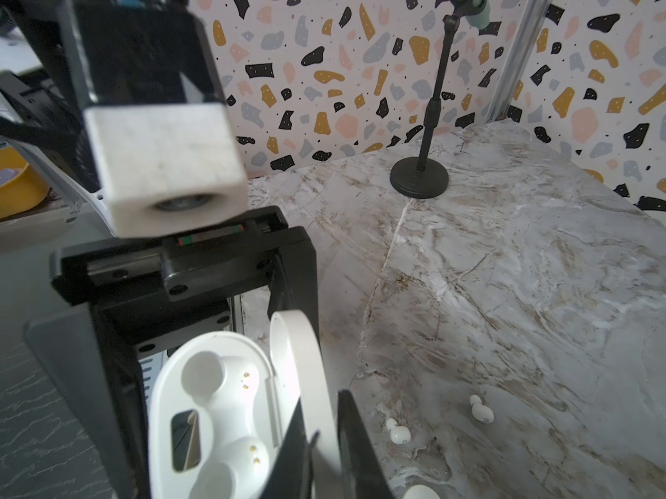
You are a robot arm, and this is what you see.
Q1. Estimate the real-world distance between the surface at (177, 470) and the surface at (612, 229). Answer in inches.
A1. My estimate is 26.1 inches.

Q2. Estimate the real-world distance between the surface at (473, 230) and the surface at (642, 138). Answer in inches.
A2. My estimate is 13.3 inches.

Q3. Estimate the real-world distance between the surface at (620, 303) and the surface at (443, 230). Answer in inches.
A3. My estimate is 9.8 inches.

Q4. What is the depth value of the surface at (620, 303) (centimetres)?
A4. That's 40.2 centimetres.

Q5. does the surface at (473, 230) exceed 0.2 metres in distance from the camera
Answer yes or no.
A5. yes

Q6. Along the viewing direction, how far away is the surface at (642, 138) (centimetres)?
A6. 50.5 centimetres or so.

